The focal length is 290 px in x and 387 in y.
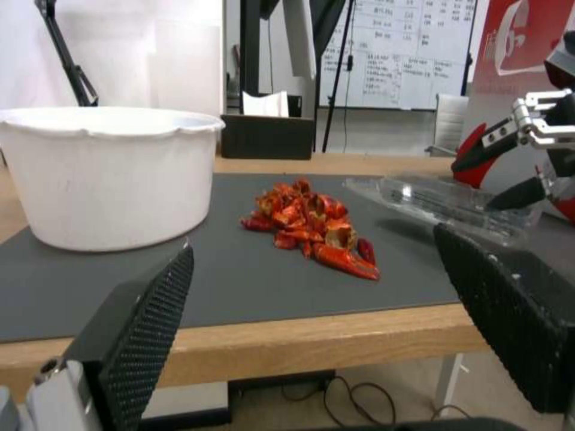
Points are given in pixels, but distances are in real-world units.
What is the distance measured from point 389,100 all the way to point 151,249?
2778 mm

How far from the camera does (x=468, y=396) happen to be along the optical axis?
1.173 m

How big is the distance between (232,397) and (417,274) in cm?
102.7

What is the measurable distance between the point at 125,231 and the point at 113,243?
0.55 inches

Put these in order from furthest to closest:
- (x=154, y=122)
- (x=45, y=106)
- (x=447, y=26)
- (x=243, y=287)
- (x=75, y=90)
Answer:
1. (x=447, y=26)
2. (x=45, y=106)
3. (x=75, y=90)
4. (x=154, y=122)
5. (x=243, y=287)

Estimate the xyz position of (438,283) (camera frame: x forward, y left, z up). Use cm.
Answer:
(27.3, -14.3, -4.7)

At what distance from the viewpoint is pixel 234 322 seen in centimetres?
21.3

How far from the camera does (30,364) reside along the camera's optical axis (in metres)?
0.174

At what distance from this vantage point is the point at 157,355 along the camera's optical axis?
0.089 m

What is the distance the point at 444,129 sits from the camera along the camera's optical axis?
81.08 inches

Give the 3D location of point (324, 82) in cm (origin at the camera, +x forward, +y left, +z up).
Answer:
(256.6, -34.0, 88.9)

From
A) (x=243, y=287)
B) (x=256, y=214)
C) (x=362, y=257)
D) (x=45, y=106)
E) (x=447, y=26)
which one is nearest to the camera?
(x=243, y=287)

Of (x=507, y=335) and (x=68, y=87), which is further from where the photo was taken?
(x=68, y=87)

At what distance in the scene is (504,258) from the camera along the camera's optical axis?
0.088 meters

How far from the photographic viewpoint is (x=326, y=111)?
106.76 inches

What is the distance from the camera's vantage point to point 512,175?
0.521 m

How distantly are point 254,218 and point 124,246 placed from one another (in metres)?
0.146

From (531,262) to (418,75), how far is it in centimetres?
302.9

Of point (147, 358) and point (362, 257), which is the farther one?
point (362, 257)

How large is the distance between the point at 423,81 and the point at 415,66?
0.139 m

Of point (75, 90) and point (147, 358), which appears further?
point (75, 90)

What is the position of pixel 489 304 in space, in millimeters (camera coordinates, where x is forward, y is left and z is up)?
(88, -62, -20)

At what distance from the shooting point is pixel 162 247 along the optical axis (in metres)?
0.301
